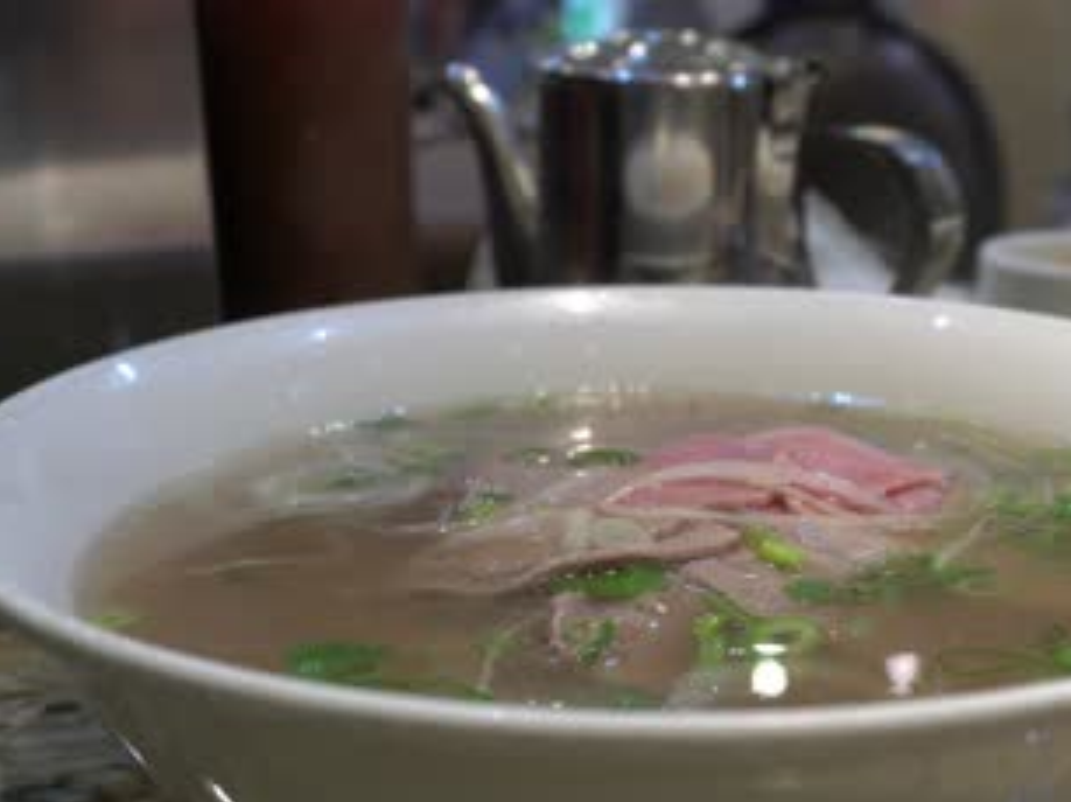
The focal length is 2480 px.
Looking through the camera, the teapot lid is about 73.6 centimeters away.
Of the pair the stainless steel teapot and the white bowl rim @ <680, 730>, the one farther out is the stainless steel teapot.
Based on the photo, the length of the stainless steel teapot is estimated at 14.4 centimeters.
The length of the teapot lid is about 7.2 centimeters.
